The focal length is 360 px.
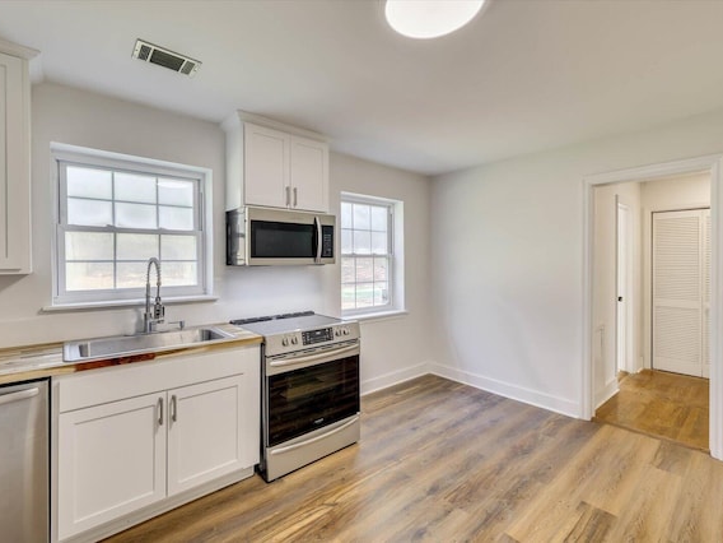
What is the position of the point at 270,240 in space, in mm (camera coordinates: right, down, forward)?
(-677, -231, 2640)

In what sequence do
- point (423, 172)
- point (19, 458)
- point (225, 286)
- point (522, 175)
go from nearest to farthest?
point (19, 458) → point (225, 286) → point (522, 175) → point (423, 172)

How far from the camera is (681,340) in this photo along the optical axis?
168 inches

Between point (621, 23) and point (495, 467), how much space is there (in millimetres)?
2553

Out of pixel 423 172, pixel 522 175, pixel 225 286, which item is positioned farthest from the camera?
pixel 423 172

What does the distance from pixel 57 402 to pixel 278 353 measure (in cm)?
110

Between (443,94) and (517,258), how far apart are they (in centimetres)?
198

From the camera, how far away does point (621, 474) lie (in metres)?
2.36

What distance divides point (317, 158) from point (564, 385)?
2978 mm

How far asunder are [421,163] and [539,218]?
1278 millimetres

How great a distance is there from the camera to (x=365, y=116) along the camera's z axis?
2567 mm

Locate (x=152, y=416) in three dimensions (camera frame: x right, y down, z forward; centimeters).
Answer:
(-111, 76, 188)

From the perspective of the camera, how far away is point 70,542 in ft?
5.62

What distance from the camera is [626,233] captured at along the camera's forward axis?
14.0 feet

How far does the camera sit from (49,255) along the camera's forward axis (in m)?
2.07

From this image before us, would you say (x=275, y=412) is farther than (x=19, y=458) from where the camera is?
Yes

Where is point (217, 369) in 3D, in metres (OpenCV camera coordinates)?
(-0.86, 0.58, 2.11)

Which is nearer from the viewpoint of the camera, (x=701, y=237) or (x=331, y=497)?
(x=331, y=497)

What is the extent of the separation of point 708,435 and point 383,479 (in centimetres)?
262

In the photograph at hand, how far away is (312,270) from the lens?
3.30 metres

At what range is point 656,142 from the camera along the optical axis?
2780 millimetres

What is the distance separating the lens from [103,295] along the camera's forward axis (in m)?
2.30

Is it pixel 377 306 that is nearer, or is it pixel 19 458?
pixel 19 458
